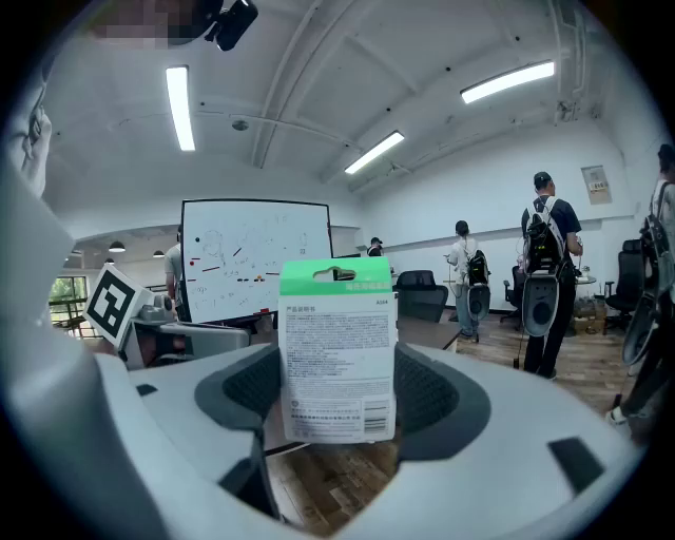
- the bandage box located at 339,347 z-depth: 3.3 in
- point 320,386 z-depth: 3.1 in
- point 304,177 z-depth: 135.4 in
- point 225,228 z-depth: 38.5 in
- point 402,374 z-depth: 2.9 in
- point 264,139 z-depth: 86.1 in
